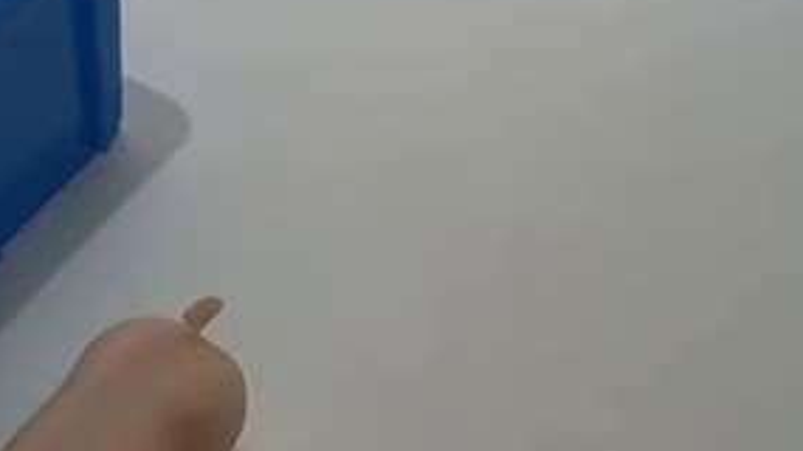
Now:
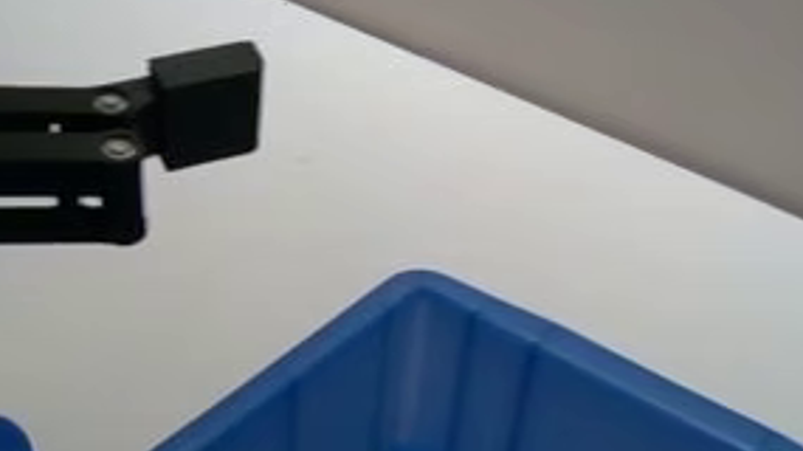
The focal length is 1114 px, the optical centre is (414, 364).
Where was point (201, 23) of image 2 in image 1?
out of view
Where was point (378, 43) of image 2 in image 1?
out of view
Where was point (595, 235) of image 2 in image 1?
out of view
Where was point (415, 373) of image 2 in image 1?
out of view
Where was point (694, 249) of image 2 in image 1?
out of view
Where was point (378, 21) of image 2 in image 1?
out of view
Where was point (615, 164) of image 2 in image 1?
out of view
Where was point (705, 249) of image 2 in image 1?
out of view
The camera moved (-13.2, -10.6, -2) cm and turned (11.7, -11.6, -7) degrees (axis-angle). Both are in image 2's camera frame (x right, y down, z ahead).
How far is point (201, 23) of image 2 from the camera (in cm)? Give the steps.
Same point in image 1: out of view, so can't triangulate
Estimated depth ≈ 65.3 cm
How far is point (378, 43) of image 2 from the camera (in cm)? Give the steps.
Same point in image 1: out of view, so can't triangulate
Estimated depth ≈ 66.0 cm
